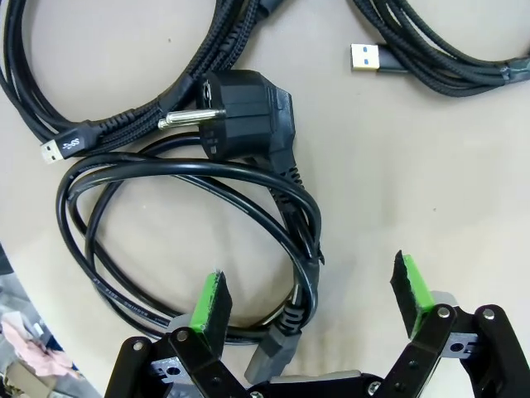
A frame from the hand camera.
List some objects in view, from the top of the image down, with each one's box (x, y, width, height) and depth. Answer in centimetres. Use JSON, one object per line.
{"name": "black power cord", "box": [352, 0, 178, 97], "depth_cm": 10.7}
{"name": "black power cord", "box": [0, 0, 283, 162], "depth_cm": 11.3}
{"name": "black power cord", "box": [56, 133, 265, 211], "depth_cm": 14.1}
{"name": "pink cloth", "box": [2, 319, 78, 59], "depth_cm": 158.5}

